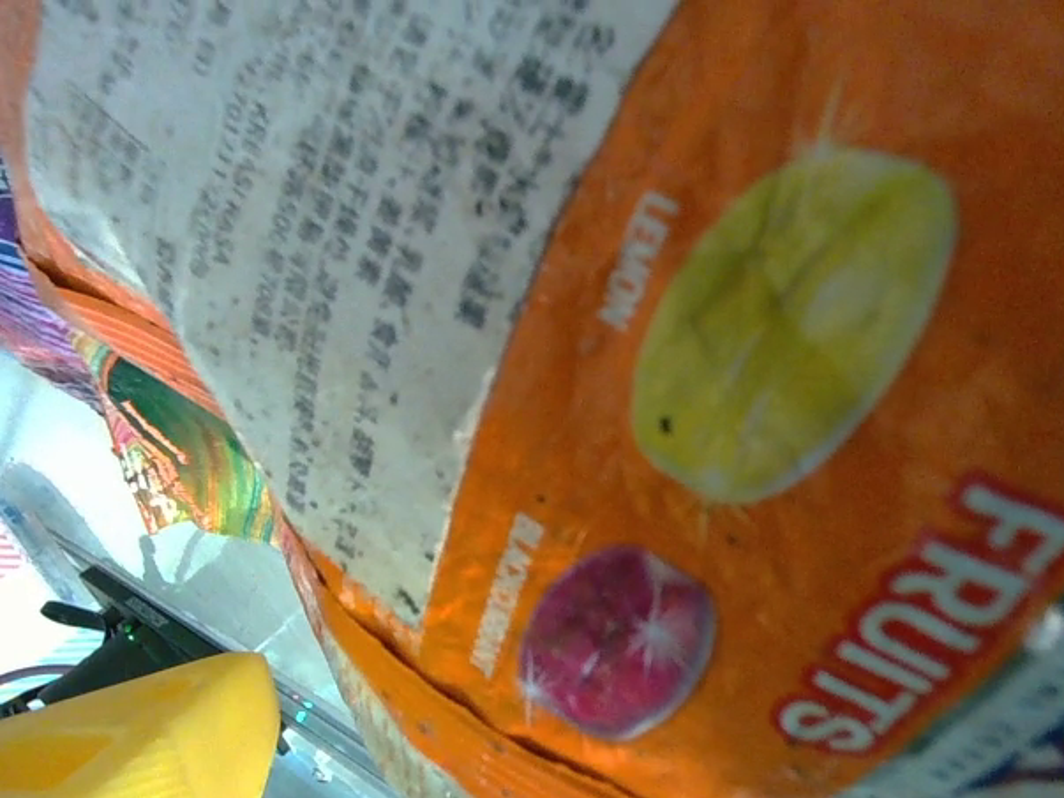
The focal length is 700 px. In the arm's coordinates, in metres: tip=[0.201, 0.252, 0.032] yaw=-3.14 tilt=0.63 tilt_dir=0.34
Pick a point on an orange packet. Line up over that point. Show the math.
Orange packet: at (759, 442)
Where the gripper would land: (567, 687)
Gap right in the image ~ 0.022 m
Gap up in the image ~ 0.063 m
Image right, in the arm's axes = (cos(yaw), sin(yaw)) = (cos(-3.14), sin(-3.14)) = (-1.000, -0.002)
Image up, in the arm's axes = (-sin(yaw), cos(yaw)) = (0.002, -1.000)
Move = gap right * image right + gap up * image up = 0.022 * (-1.000, -0.002) + 0.063 * (0.002, -1.000) = (-0.022, -0.063) m
Goal = tip + move = (0.201, 0.252) + (-0.022, -0.063) = (0.179, 0.189) m
Length of the move = sqrt((-0.022)**2 + (-0.063)**2) = 0.067 m
Lined up before moving (within 0.02 m)? 0.067 >= 0.02, so no
